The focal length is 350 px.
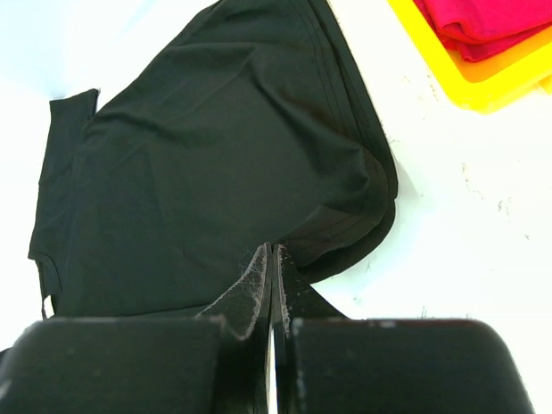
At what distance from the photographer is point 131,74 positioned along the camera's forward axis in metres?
0.499

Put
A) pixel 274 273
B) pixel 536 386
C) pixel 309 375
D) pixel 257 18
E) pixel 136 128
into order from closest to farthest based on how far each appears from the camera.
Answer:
pixel 309 375, pixel 274 273, pixel 536 386, pixel 257 18, pixel 136 128

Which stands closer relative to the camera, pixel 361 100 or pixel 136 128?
pixel 361 100

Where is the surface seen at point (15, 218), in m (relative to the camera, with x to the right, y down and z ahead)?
(-0.486, 0.021, 0.646)

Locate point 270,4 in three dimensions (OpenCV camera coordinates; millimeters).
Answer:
(-5, -210, 357)

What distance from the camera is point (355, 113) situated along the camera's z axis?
0.288m

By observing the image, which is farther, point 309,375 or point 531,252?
point 531,252

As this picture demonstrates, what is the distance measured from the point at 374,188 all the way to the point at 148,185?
0.288m

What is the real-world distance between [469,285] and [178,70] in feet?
1.251

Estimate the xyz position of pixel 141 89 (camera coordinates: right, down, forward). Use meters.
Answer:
(-0.180, -0.156, 0.463)

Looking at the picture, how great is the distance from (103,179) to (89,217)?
56 mm

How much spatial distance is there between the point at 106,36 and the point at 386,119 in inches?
18.42

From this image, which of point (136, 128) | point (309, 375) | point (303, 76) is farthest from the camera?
point (136, 128)

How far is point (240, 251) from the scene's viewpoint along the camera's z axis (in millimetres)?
330

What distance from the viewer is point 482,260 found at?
0.744ft

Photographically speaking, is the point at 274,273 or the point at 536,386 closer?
the point at 274,273

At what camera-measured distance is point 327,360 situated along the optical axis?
0.031 meters

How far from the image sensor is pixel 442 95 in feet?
0.842

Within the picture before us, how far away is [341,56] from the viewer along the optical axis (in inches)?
12.03

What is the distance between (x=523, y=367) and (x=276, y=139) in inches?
9.79

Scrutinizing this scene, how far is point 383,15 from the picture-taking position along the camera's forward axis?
29.2 cm

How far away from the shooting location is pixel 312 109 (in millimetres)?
308

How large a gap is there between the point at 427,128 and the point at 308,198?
4.25 inches
